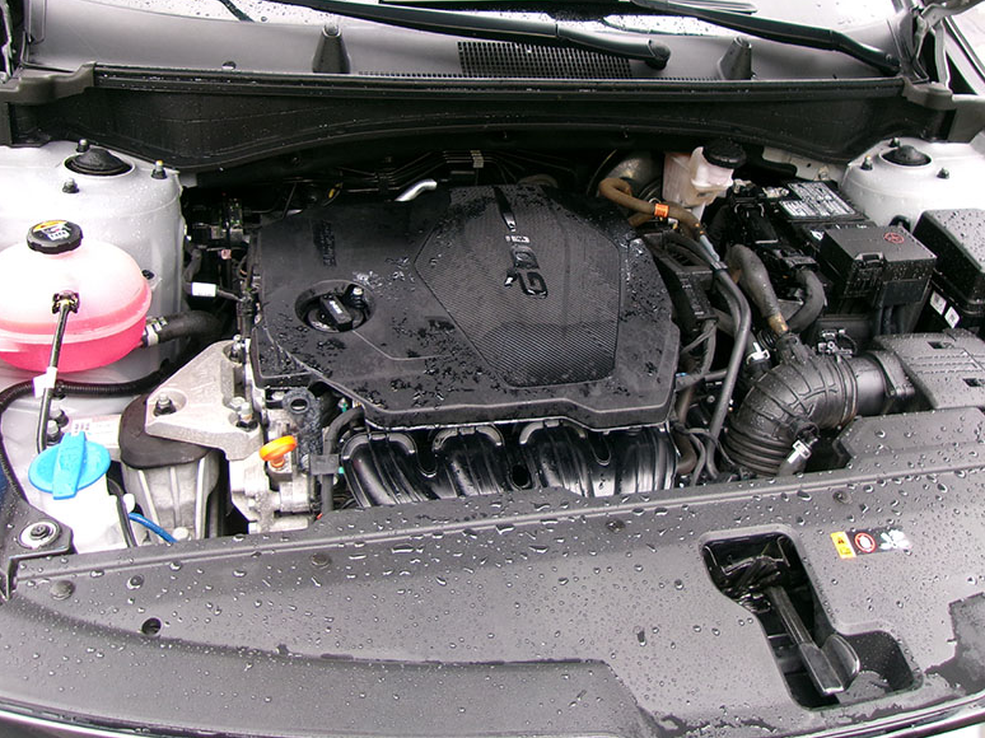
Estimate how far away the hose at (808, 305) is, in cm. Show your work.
Edge pixels: (807, 267), (798, 334)
Actual size ≈ 8.9 cm
Size in pixels = √((807 - 798)² + (334 - 267)²) = 68 px
Focal length ≈ 990 px
Distance = focal length · actual size / size in pixels = 990 · 8.9 / 68 = 129.6 cm
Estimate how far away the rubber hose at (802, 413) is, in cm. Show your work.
Edge pixels: (723, 455), (896, 358)
Actual size ≈ 23.8 cm
Size in pixels = √((896 - 723)² + (455 - 358)²) = 198 px
Distance = focal length · actual size / size in pixels = 990 · 23.8 / 198 = 119.0 cm
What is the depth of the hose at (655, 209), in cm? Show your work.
Edge pixels: (598, 187), (699, 233)
Actual size ≈ 15.8 cm
Size in pixels = √((699 - 598)² + (233 - 187)²) = 111 px
Distance = focal length · actual size / size in pixels = 990 · 15.8 / 111 = 140.9 cm
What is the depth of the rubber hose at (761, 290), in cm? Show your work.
Edge pixels: (730, 247), (789, 331)
Actual size ≈ 13.3 cm
Size in pixels = √((789 - 730)² + (331 - 247)²) = 103 px
Distance = focal length · actual size / size in pixels = 990 · 13.3 / 103 = 127.8 cm
